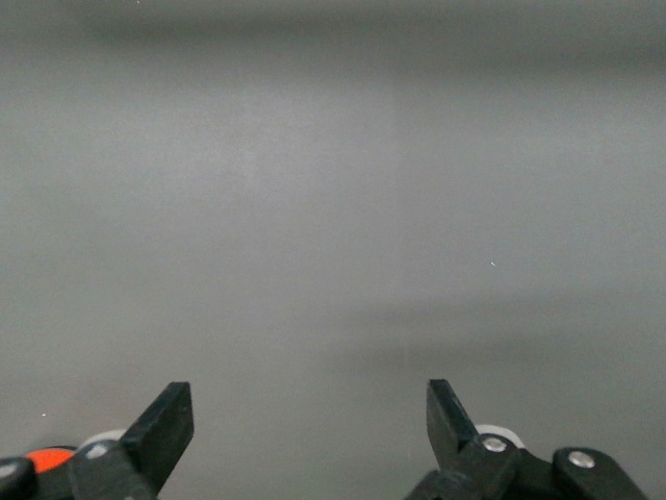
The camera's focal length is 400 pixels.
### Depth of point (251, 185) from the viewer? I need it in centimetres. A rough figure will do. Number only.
59

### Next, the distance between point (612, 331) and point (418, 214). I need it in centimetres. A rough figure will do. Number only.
35

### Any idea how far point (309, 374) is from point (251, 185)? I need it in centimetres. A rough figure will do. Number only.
30

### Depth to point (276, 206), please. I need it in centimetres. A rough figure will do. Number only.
59

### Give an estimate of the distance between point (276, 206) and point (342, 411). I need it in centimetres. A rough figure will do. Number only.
33

